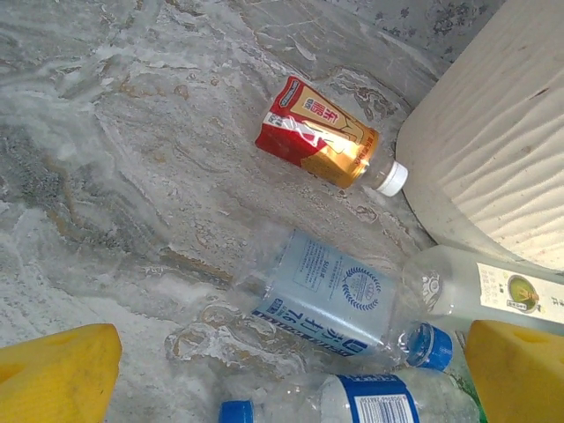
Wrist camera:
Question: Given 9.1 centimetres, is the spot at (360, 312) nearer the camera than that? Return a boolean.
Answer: false

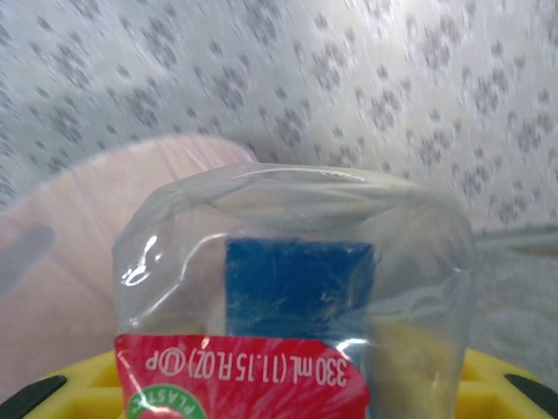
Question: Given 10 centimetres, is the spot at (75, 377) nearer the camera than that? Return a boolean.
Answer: true

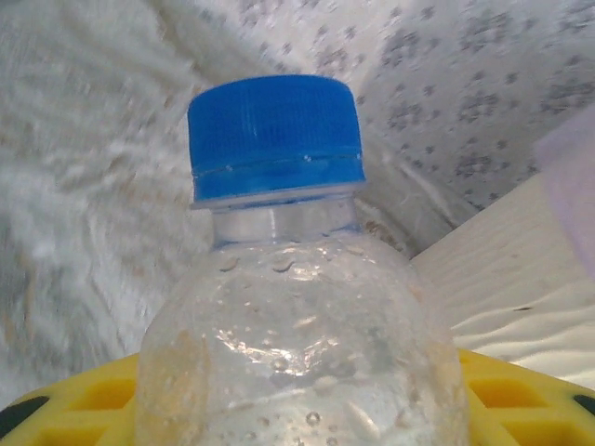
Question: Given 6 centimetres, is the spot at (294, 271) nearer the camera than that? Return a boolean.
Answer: false

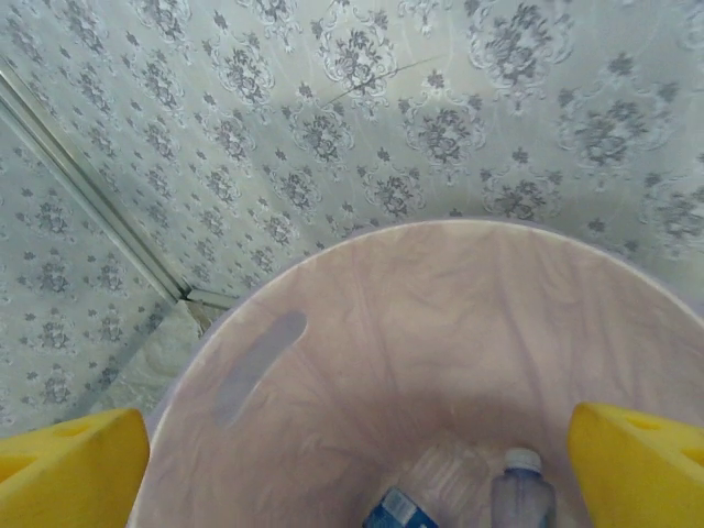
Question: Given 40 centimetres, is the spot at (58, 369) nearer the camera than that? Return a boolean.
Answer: false

